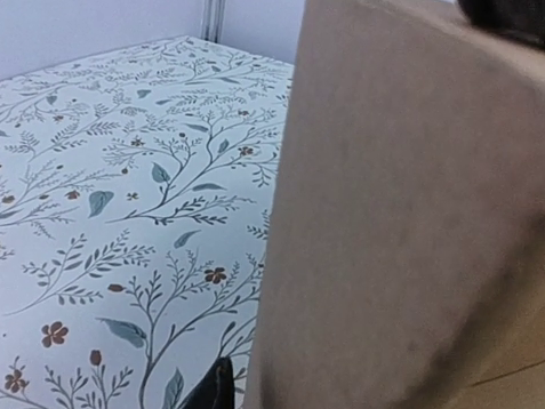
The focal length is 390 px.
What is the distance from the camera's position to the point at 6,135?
0.34m

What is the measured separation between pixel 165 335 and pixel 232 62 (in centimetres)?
50.8

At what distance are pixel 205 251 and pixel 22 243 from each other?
0.427 ft

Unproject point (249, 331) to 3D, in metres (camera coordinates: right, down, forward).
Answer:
(-0.013, 0.071, 0.210)

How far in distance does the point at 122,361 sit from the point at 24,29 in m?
0.51

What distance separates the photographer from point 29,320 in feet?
0.61

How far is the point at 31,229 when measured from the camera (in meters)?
0.24

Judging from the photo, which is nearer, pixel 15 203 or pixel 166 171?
pixel 15 203

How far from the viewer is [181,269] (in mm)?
241

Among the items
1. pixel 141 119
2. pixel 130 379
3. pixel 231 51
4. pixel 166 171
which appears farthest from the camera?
pixel 231 51

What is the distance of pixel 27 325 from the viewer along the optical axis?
18.5 centimetres

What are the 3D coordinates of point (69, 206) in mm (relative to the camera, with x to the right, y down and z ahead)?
(-155, 3, 271)

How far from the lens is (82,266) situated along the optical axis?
228 mm

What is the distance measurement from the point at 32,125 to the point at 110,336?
0.29 m

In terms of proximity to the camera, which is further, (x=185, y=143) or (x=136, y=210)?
(x=185, y=143)

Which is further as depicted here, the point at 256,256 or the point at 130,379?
the point at 256,256

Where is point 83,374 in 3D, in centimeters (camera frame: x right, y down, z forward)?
(-9.6, 8.7, 17.1)

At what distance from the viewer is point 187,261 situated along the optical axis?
0.25 meters

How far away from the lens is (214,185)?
319mm

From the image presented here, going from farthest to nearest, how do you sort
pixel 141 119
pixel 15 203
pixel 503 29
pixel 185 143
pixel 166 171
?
pixel 141 119 > pixel 185 143 > pixel 166 171 > pixel 15 203 > pixel 503 29

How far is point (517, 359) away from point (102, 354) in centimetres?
22.6

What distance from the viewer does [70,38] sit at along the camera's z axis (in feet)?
1.71

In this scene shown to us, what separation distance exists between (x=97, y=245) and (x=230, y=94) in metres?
0.30
